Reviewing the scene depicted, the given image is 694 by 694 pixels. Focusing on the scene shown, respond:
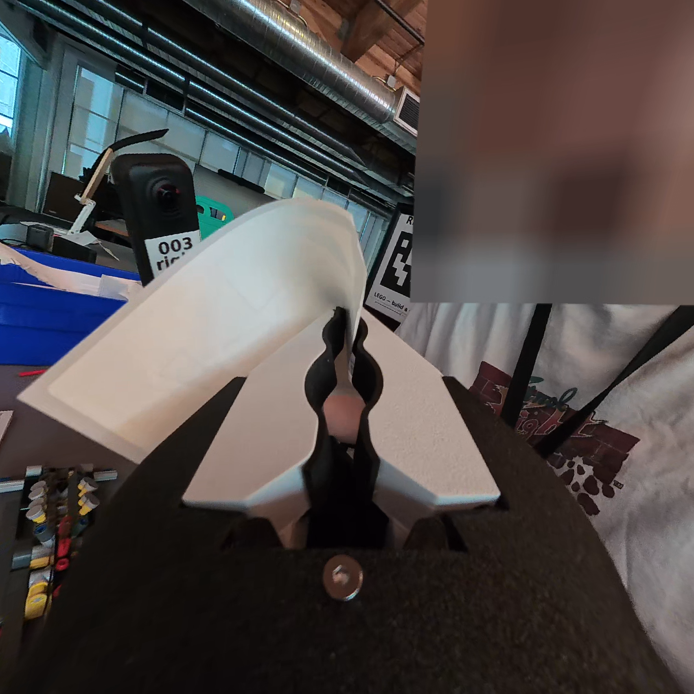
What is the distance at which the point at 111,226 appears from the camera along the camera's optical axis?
232.7 cm

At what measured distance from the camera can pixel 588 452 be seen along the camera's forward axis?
0.851 ft

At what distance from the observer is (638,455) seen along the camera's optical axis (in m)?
0.234

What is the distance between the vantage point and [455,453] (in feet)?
0.242

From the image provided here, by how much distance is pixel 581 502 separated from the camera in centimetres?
25.5

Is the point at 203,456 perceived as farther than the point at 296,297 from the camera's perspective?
No

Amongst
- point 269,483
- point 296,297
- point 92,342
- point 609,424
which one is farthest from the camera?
point 609,424

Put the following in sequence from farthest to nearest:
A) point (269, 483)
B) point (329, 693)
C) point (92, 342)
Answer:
point (92, 342) → point (269, 483) → point (329, 693)

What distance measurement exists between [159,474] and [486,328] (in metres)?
0.367

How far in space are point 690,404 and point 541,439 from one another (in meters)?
0.107

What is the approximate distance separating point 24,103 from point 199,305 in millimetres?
7738

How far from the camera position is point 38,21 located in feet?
15.865

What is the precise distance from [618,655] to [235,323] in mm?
115

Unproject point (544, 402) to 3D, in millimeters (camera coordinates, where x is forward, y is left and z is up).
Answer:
(302, -181, -51)

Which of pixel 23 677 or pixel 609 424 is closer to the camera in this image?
pixel 23 677

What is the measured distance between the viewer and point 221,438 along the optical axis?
7.7cm

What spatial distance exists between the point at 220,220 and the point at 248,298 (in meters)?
1.376

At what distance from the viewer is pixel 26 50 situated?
4.592 metres

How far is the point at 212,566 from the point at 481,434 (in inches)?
2.43

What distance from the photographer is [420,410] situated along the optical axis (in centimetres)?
8.5

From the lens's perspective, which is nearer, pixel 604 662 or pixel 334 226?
pixel 604 662

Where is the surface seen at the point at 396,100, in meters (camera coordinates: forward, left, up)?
(3.539, -0.523, 2.646)

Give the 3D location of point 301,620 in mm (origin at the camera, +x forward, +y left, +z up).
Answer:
(45, 6, -38)
